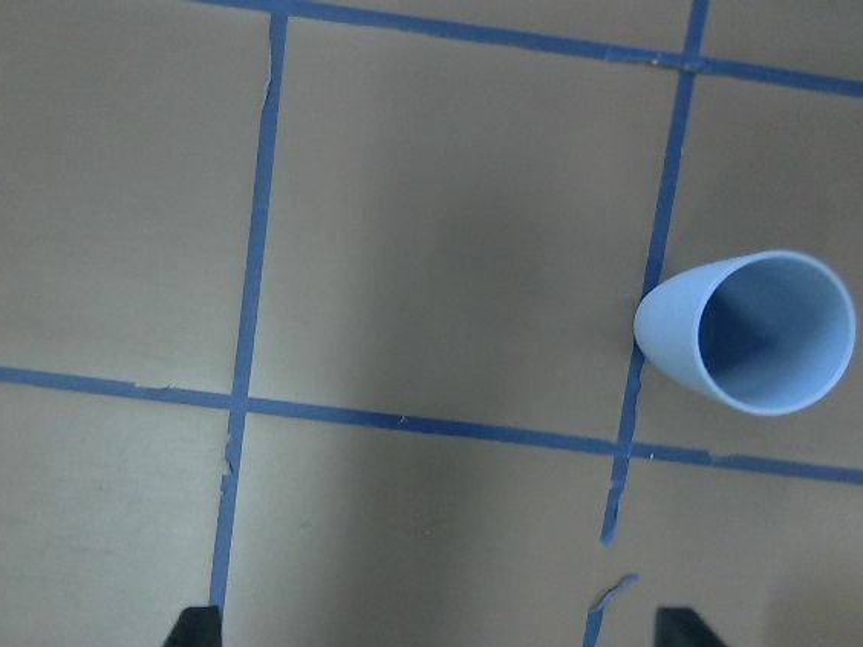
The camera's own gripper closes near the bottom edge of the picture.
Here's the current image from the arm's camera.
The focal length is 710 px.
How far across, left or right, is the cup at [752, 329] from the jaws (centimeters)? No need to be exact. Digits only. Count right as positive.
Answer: +20
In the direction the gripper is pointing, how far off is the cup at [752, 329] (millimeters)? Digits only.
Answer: 253
